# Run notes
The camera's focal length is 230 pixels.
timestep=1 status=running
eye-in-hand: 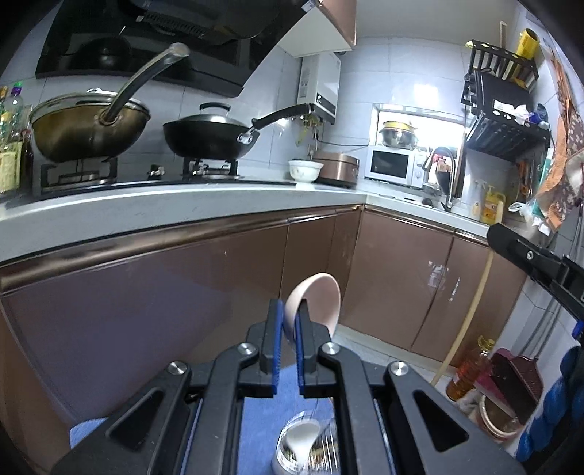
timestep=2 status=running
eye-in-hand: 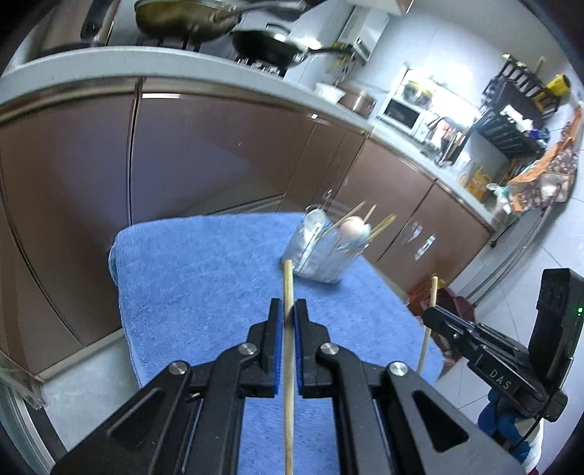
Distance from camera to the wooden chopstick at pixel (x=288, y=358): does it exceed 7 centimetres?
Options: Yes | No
Yes
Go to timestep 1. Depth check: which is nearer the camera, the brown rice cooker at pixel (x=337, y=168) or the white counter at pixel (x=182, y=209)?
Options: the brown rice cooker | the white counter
the white counter
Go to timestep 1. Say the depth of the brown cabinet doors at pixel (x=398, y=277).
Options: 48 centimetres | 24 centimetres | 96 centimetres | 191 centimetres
96 centimetres
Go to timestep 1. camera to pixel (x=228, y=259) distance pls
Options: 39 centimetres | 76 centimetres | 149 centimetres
39 centimetres
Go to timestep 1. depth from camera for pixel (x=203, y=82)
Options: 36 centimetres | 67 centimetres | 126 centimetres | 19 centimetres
67 centimetres
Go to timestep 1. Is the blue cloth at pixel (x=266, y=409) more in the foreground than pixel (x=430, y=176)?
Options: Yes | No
Yes
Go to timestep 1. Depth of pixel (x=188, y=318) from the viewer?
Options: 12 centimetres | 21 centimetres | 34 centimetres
34 centimetres
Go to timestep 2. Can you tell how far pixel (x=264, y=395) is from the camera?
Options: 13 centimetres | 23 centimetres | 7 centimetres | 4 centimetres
7 centimetres
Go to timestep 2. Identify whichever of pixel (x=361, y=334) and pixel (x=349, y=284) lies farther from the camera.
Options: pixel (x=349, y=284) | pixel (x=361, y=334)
pixel (x=349, y=284)
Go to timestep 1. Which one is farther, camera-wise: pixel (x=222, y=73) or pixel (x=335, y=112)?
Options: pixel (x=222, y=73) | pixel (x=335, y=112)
pixel (x=335, y=112)
